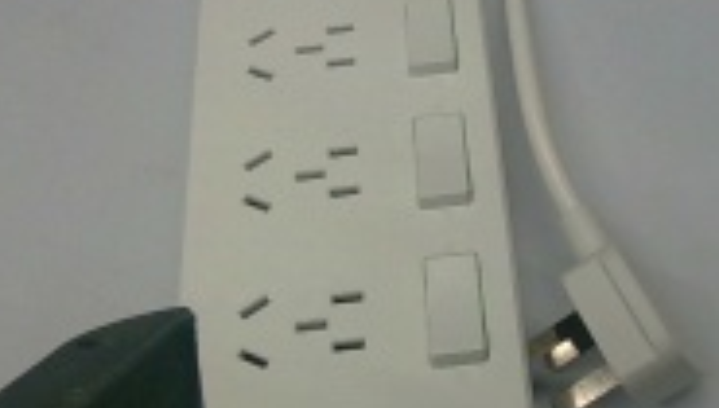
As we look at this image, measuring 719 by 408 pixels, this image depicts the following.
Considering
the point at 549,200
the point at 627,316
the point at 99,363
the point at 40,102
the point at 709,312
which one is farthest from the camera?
the point at 40,102

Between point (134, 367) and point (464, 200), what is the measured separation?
14.7cm

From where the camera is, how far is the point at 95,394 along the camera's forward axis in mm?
77

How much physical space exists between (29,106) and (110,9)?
0.146 ft

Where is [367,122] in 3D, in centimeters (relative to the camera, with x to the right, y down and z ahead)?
(0.3, -2.2, 24.1)

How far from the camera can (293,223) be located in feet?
0.750

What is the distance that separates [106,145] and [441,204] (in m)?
0.120

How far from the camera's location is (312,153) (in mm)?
239

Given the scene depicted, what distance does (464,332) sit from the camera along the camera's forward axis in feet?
0.658

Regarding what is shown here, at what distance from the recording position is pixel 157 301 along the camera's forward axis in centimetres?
25.4

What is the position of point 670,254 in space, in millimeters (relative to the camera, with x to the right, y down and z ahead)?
(87, 14, 227)

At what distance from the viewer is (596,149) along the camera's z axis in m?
0.249

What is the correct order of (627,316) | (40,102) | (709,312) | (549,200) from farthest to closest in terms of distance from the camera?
(40,102) > (549,200) > (709,312) > (627,316)

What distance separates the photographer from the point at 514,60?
0.250 meters

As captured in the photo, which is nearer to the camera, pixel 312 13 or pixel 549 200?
pixel 549 200

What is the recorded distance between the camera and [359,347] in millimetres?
207

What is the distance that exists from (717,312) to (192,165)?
149 millimetres

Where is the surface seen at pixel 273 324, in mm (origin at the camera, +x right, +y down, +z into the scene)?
(-20, 30, 215)

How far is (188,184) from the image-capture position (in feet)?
0.798

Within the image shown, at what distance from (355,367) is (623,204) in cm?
9.3

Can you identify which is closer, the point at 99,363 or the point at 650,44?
the point at 99,363

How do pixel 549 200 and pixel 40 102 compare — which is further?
pixel 40 102
